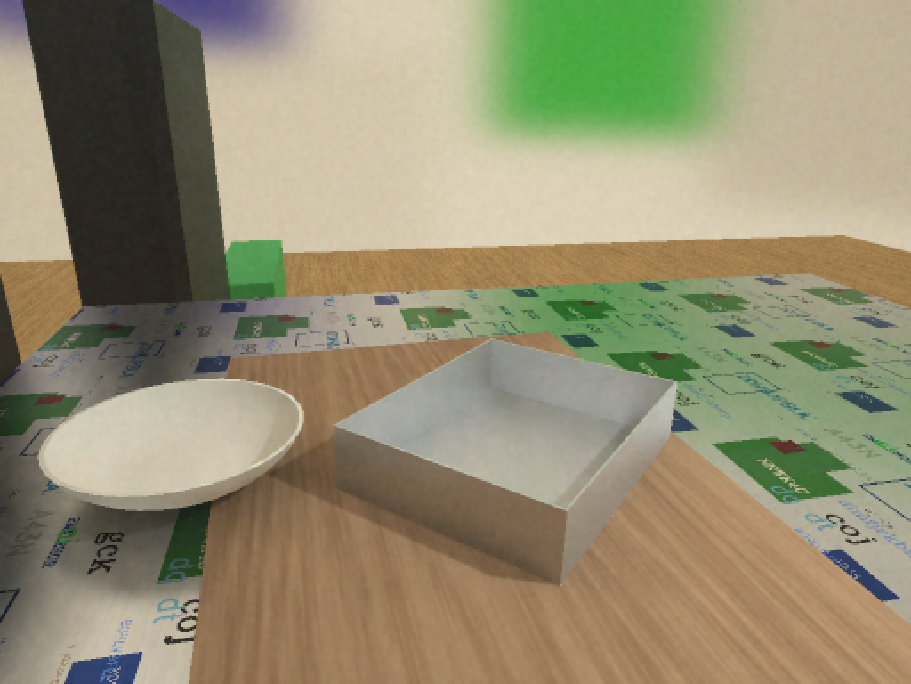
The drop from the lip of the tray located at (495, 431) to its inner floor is 5 cm.
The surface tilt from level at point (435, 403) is 90 deg.
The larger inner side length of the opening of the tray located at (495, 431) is 20 cm.
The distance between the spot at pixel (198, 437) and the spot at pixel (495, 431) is 23 cm.
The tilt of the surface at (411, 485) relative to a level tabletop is 90 deg.
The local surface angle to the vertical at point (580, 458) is 90 deg.
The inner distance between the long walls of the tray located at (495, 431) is 16 cm.
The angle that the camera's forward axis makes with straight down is 70 deg.
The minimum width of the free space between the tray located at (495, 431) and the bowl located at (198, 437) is 3 cm.
